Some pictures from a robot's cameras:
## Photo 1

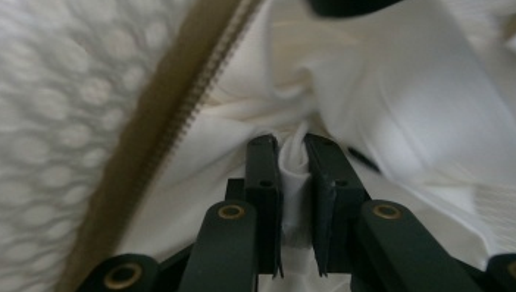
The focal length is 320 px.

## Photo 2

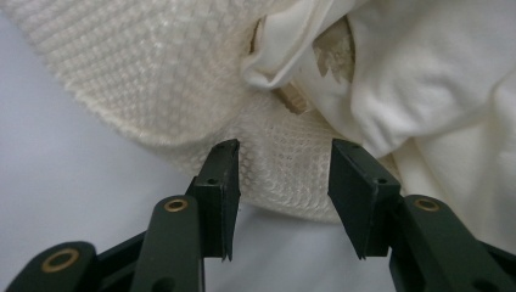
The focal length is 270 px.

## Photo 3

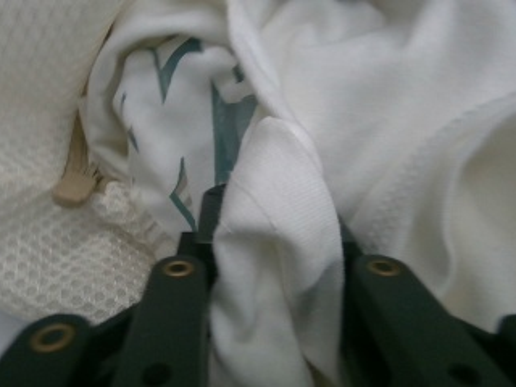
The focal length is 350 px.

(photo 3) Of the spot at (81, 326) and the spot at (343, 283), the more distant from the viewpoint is the spot at (343, 283).
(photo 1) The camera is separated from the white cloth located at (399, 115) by 11.9 cm.
